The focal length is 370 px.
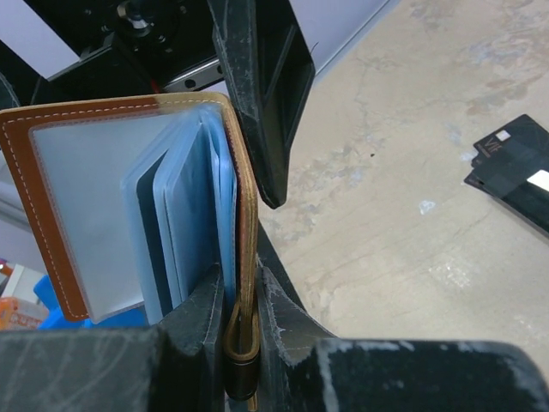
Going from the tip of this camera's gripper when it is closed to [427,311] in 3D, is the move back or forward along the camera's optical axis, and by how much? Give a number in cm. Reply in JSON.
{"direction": "forward", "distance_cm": 21.3}

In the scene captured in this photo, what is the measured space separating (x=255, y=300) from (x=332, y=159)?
456mm

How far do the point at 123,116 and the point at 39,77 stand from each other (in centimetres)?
6.9

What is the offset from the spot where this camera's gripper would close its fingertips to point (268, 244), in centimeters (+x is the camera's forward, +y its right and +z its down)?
(39.6, 0.2, 2.7)

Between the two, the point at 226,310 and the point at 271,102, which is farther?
the point at 271,102

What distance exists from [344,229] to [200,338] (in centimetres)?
41.0

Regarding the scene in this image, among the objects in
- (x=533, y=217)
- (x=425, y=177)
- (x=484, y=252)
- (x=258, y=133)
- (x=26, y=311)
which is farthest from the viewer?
(x=26, y=311)

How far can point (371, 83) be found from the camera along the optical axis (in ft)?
1.878

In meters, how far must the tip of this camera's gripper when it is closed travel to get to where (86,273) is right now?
0.066

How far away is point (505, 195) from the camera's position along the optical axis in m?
0.356

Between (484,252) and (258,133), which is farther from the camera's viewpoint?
(484,252)

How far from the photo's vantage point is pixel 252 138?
0.135m

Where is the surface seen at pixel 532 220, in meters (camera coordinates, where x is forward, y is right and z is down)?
(0.333, 0.221, 0.012)

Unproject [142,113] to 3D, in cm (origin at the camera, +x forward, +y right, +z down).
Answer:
(13.8, -5.0, -3.5)

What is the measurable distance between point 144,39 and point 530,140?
0.360 metres

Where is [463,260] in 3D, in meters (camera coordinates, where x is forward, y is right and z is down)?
(0.363, 0.178, 0.052)

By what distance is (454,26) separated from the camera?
1.716ft

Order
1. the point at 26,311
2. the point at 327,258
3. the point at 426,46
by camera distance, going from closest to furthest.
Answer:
1. the point at 327,258
2. the point at 426,46
3. the point at 26,311

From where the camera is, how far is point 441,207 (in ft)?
1.326

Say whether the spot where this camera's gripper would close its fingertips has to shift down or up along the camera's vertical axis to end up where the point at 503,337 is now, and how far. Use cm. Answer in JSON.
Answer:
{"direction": "down", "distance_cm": 8.0}

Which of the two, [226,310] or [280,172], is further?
[280,172]

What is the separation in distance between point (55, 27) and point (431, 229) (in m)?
0.369

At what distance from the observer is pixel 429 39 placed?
54.1 cm

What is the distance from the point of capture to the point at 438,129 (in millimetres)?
456

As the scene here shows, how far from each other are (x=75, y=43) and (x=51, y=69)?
0.484 metres

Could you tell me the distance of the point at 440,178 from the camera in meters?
0.422

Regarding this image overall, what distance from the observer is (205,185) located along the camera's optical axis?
116mm
